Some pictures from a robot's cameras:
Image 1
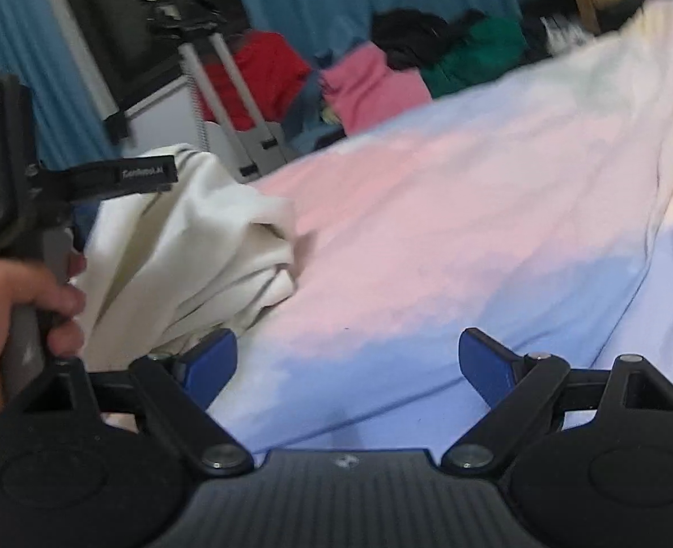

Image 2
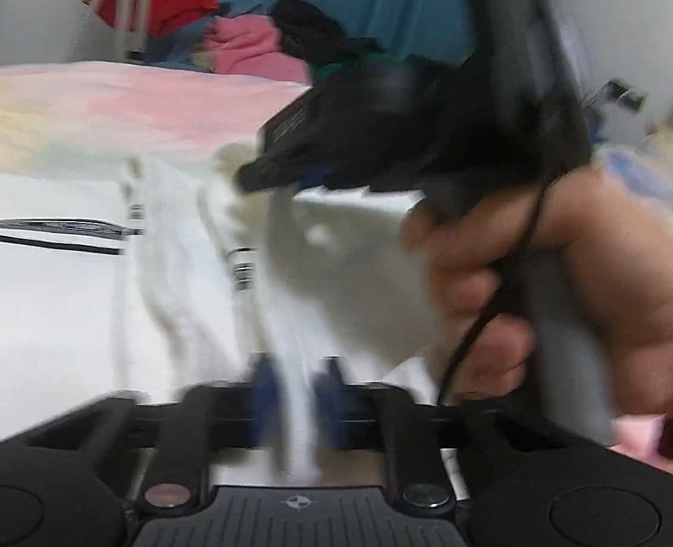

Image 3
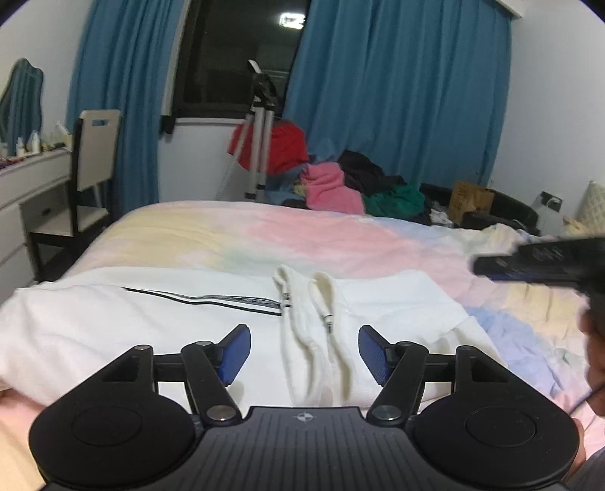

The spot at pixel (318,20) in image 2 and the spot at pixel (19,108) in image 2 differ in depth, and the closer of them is the spot at pixel (19,108) in image 2.
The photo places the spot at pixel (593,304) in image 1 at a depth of 23 cm.
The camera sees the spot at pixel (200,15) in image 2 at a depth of 113 cm.
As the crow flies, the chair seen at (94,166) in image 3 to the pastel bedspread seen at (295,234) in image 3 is 108 cm.
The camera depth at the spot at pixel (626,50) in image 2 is 136 cm.
